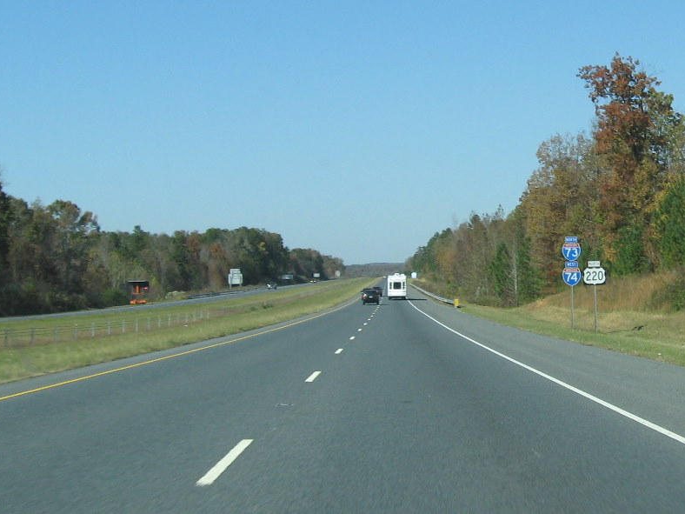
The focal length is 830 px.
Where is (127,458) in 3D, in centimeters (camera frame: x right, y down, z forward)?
(-240, 226, 929)

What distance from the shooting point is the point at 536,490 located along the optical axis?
25.0ft

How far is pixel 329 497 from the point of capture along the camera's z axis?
7.41 metres

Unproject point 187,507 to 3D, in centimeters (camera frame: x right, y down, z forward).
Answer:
(-133, 215, 713)

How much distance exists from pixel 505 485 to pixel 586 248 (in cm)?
6844

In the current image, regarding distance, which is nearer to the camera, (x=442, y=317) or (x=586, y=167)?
(x=442, y=317)

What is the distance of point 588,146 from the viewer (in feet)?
252

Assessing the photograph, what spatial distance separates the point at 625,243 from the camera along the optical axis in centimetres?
6062

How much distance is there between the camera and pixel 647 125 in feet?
186

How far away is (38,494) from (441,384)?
32.6 feet

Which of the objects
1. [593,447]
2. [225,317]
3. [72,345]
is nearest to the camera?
[593,447]

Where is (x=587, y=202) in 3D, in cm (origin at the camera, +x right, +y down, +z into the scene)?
(2274, -509, 7643)

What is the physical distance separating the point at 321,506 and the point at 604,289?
54.6m

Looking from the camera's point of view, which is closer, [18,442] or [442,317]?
[18,442]

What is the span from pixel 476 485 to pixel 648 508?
61.9 inches

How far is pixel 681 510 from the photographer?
269 inches

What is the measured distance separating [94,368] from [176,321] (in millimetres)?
36805

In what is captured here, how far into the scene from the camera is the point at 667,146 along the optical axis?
5802cm

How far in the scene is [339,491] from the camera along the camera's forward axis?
7.63 metres

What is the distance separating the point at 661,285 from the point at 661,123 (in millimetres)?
16137

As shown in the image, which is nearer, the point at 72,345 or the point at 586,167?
the point at 72,345

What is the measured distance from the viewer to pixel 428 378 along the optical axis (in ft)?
57.7

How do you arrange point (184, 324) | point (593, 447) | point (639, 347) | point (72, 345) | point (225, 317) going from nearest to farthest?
point (593, 447) → point (639, 347) → point (72, 345) → point (184, 324) → point (225, 317)
